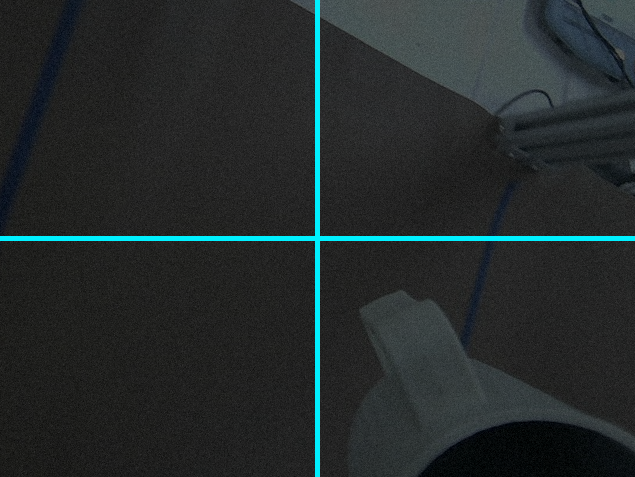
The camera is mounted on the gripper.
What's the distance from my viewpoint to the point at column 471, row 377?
Maybe 6 inches.
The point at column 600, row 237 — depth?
Roughly 23 inches.
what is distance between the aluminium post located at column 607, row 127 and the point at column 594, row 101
Roughly 1 inch in a straight line.
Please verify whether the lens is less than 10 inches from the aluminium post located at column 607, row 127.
no
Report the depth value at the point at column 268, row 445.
17 inches or so.
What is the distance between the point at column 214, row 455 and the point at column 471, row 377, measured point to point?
Around 13 inches.
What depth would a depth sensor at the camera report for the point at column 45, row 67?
It's roughly 15 inches from the lens.
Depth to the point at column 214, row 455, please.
17 inches, roughly.
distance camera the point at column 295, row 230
18 inches or so.
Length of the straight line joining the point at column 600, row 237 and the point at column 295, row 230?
14 inches
